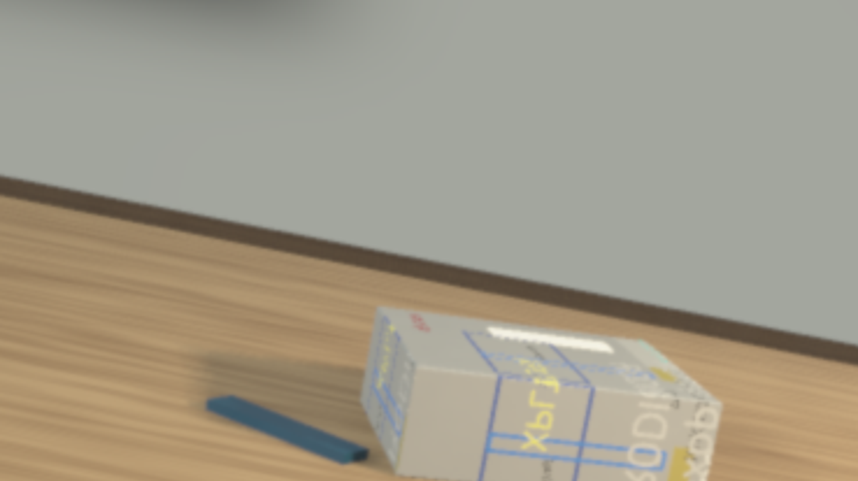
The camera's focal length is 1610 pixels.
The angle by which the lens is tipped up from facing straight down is 81 degrees.
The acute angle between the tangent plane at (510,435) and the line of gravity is 0 degrees.
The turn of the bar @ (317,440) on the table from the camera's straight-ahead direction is 54 degrees.
